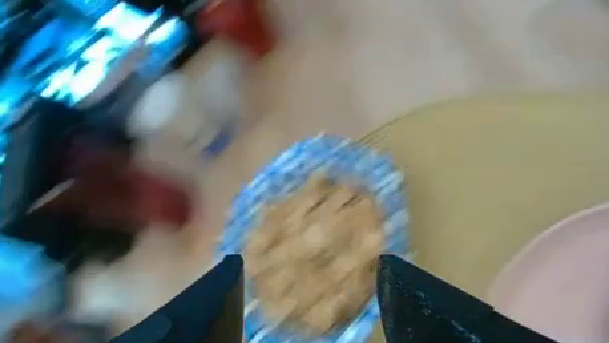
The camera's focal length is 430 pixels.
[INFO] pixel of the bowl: column 315, row 249
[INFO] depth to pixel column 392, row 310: 94 millimeters
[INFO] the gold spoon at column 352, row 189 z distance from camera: not in this picture
